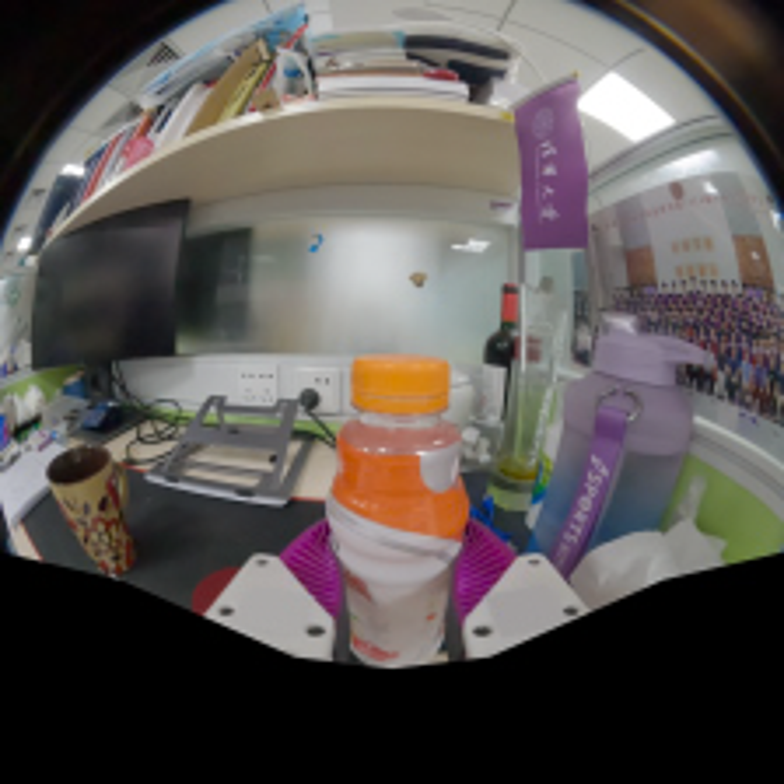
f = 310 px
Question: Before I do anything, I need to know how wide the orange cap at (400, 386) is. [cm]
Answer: It's about 1.7 centimetres across.

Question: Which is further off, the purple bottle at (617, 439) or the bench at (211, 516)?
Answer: I think the bench.

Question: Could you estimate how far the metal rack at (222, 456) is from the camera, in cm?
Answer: It's 42.6 centimetres away.

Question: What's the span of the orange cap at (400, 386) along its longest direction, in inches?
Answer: Maybe 1.3 inches.

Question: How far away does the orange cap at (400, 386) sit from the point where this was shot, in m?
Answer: I'd estimate 0.094 metres.

